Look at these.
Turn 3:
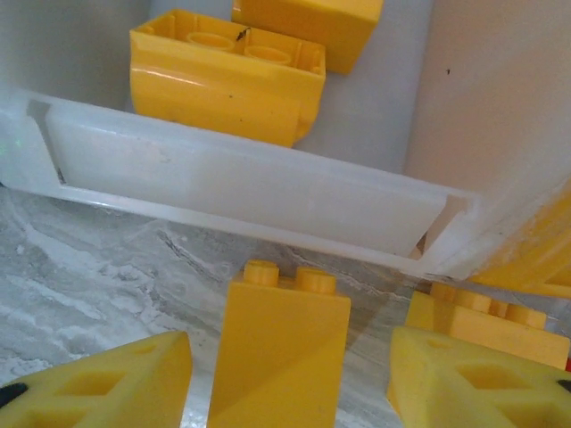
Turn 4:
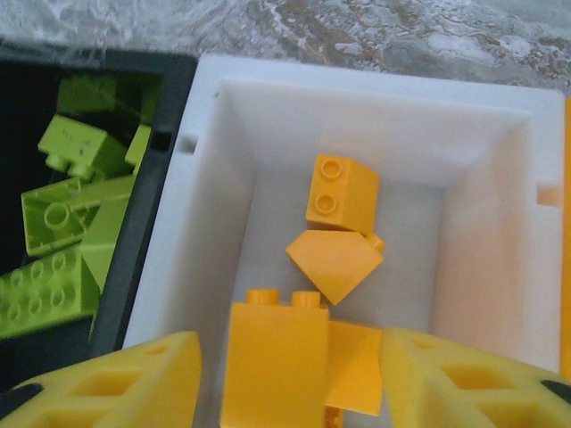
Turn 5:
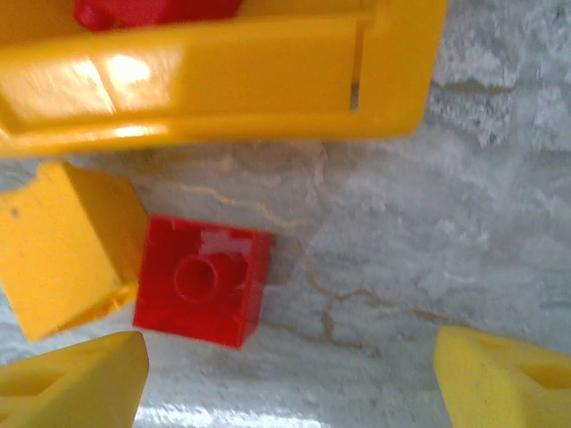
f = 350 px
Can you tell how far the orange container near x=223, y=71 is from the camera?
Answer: 7.7 cm
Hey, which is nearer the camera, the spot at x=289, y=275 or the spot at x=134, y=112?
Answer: The spot at x=134, y=112
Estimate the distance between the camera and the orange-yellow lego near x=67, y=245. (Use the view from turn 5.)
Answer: 9.2 cm
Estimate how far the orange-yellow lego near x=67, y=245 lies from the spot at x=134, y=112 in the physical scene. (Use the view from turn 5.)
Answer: 4.0 cm
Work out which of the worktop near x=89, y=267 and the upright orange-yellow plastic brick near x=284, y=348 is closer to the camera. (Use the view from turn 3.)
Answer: The upright orange-yellow plastic brick
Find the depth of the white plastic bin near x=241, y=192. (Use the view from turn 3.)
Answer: 8.2 cm
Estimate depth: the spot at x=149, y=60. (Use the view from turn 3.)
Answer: 8.5 cm
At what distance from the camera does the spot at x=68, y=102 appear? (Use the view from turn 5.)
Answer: 8.4 cm
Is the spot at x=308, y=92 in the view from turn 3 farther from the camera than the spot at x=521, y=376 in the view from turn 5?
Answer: Yes
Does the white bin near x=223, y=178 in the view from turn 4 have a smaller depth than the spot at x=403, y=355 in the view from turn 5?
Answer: No
